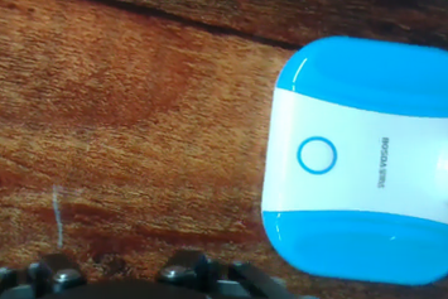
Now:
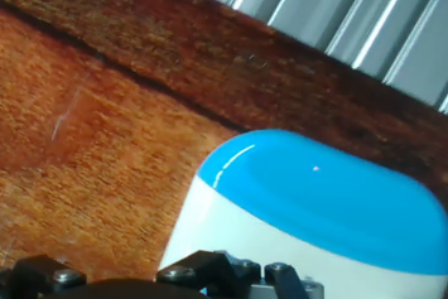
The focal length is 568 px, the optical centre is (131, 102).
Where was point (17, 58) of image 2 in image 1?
[113, 36]
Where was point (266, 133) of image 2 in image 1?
[320, 42]
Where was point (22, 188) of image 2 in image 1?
[141, 137]
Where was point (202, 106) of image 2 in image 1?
[264, 37]
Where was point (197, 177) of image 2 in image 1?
[276, 90]
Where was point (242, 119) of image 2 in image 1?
[297, 39]
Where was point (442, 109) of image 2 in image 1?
out of view
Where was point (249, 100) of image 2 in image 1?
[298, 23]
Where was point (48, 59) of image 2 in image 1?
[137, 31]
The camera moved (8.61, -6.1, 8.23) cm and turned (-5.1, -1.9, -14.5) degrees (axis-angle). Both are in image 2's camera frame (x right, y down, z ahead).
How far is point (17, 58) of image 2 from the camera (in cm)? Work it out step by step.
In image 1: (113, 36)
Lens distortion: small
With the camera's turn undone = (113, 36) rotated by (5.1, 1.9, 14.5) degrees = (155, -15)
Parallax in x = 155 - 17 = 138 px
Pixels from centre = 155 - 131 = 24 px
Depth = (focal length * move right - pixels from centre * move ahead) / parallax = (568 * 8.61 - 24 * 8.23) / 138 = (4890.48 - 197.52) / 138 = 4692.96 / 138 = 34.0 cm
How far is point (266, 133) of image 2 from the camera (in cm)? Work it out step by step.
In image 1: (320, 42)
Lens distortion: small
With the camera's turn undone = (320, 42) rotated by (5.1, 1.9, 14.5) degrees = (359, 43)
Parallax in x = 359 - 266 = 93 px
Pixels from centre = 359 - 131 = 228 px
Depth = (focal length * move right - pixels from centre * move ahead) / parallax = (568 * 8.61 - 228 * 8.23) / 93 = (4890.48 - 1876.44) / 93 = 3014.04 / 93 = 32.4 cm
